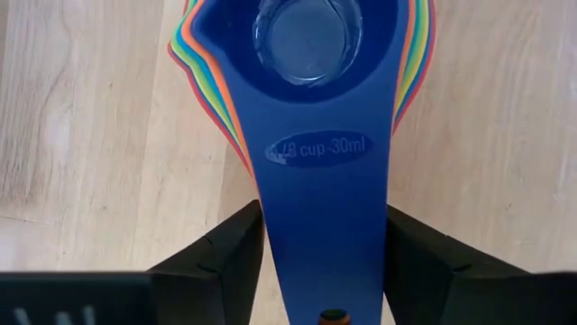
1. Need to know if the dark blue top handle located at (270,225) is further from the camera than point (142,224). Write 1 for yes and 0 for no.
0
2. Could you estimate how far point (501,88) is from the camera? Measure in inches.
5.5 inches
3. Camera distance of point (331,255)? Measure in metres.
0.086 metres
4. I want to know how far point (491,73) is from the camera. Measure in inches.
5.5 inches
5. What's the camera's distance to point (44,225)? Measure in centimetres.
17.0 centimetres
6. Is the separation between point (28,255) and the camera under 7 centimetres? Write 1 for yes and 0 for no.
0
